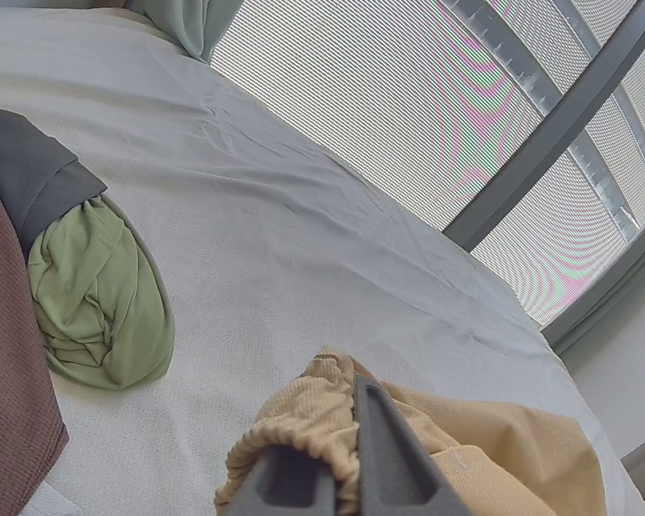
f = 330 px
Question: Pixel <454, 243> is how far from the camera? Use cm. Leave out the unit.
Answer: 130.5

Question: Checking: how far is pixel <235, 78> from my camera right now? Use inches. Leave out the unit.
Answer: 39.5

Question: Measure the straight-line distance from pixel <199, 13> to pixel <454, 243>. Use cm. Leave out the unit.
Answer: 125.6

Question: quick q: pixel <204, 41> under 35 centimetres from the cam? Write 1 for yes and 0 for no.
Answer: 0

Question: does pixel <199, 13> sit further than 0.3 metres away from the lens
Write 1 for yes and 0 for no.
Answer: 1

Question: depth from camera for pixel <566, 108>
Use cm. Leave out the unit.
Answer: 110.7

